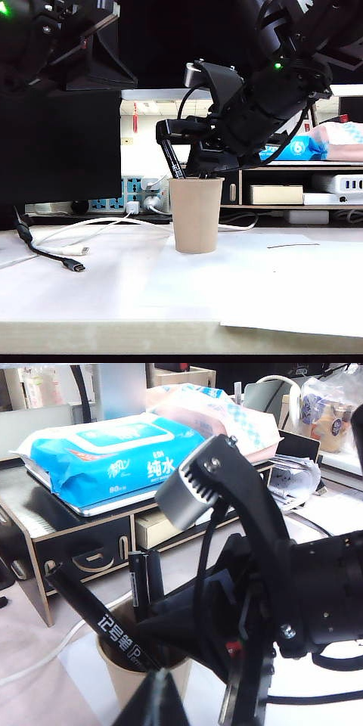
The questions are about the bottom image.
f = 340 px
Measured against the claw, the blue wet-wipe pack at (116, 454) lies left.
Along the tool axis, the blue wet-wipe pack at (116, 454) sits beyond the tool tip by 0.29 m.
